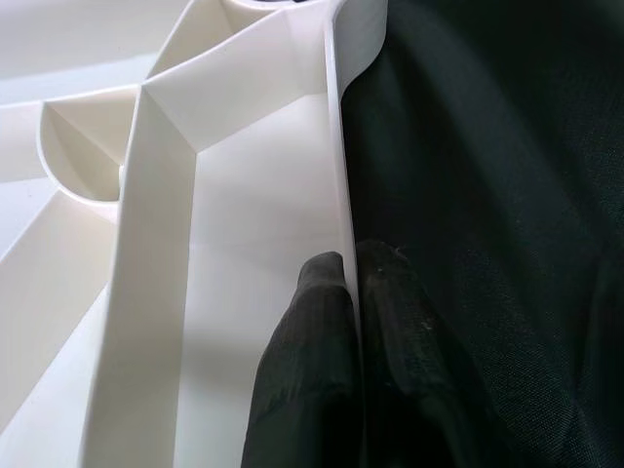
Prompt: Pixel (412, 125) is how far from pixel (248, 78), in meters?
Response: 0.059 m

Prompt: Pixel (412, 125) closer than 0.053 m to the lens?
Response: no

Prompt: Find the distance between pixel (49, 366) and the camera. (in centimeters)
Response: 13.7 cm

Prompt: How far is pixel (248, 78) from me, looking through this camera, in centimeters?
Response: 13.8 cm

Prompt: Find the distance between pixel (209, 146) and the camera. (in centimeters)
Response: 16.1 cm

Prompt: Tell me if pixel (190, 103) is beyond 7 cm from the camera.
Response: yes

